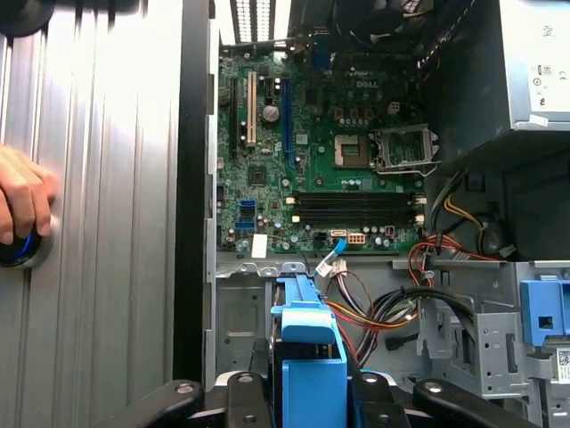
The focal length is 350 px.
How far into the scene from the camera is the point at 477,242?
41.5 cm

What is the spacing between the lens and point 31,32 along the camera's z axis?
1.397 feet

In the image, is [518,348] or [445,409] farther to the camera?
[518,348]

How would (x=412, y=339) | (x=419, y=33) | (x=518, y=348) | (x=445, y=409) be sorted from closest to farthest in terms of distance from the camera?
(x=445, y=409)
(x=518, y=348)
(x=419, y=33)
(x=412, y=339)

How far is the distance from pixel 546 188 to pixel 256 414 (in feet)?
1.296

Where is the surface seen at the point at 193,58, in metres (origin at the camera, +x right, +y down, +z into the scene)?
(-0.065, -0.115, 0.251)

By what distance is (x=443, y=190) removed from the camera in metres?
0.404

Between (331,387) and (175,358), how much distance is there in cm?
14.7

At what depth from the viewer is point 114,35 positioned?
1.422 feet

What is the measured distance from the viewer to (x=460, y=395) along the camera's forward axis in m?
0.101

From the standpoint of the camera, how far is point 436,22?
1.198 feet

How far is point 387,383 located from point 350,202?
0.299 meters

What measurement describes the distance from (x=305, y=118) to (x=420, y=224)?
183mm

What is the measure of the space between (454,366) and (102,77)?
512mm

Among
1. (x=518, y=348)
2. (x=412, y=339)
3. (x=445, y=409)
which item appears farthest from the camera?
(x=412, y=339)

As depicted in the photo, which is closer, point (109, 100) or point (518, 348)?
point (518, 348)

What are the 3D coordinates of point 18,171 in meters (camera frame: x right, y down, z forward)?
(-0.277, -0.049, 0.362)

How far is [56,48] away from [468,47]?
46.8 centimetres

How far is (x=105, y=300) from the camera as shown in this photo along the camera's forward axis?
39.8 centimetres

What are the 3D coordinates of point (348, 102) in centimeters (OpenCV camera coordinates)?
(7.6, -13.8, 41.9)

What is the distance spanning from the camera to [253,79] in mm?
409

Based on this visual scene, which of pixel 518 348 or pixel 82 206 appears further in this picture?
pixel 82 206

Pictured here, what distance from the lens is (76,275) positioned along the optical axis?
39.9cm
